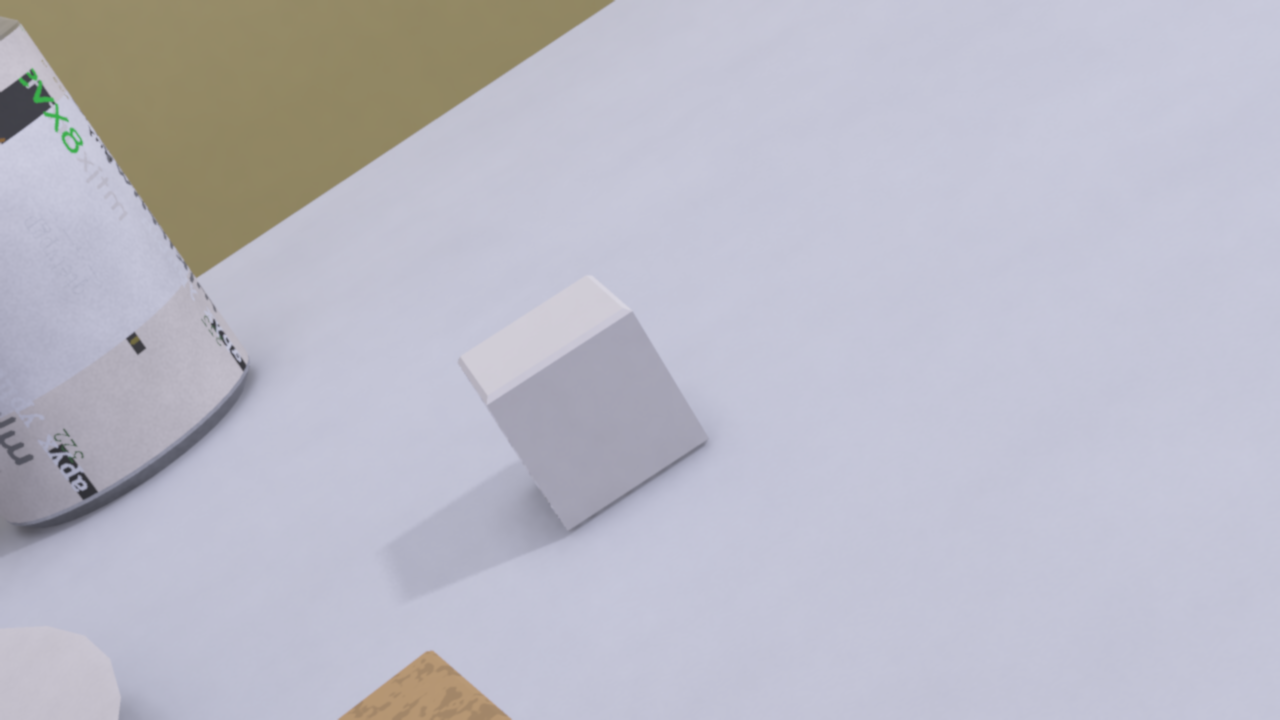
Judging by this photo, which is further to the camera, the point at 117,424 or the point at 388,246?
the point at 388,246

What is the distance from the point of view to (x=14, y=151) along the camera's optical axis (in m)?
0.457

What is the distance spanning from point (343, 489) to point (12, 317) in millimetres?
109

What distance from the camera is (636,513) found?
1.054 feet

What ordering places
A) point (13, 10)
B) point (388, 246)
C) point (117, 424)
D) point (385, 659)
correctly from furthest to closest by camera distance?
point (13, 10) → point (388, 246) → point (117, 424) → point (385, 659)

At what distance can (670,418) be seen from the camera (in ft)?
1.071

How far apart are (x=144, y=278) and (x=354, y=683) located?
0.619 feet

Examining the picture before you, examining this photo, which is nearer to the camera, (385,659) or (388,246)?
(385,659)

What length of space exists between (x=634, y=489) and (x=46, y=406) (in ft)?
0.648

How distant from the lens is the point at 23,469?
1.558ft

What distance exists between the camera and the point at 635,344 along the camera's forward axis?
32.2cm

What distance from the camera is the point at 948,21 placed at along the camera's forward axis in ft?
1.520

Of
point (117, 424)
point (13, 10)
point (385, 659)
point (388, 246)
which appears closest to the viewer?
point (385, 659)

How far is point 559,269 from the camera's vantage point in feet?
1.493

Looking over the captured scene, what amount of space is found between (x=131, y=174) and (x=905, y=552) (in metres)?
0.628

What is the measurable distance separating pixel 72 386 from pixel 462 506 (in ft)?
0.485

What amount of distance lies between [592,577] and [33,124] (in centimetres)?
22.3

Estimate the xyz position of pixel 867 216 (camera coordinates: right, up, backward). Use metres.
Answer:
(0.044, 0.028, -0.382)

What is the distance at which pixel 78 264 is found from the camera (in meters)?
0.466

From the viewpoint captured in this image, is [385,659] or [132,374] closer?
[385,659]

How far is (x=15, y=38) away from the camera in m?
0.469

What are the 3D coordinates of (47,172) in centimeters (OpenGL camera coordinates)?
(-14.0, 4.4, -46.3)

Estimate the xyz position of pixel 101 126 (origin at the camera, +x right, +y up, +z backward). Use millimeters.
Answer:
(-226, 98, -825)
